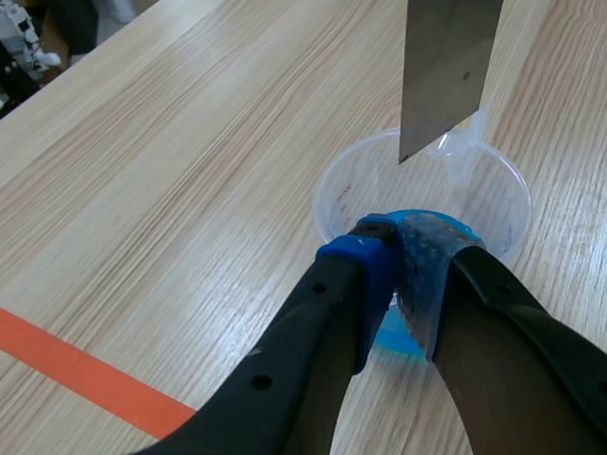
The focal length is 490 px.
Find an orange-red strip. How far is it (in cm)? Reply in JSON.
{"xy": [109, 387], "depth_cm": 26.0}
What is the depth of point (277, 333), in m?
0.075
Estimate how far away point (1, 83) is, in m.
1.672
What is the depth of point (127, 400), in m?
0.255
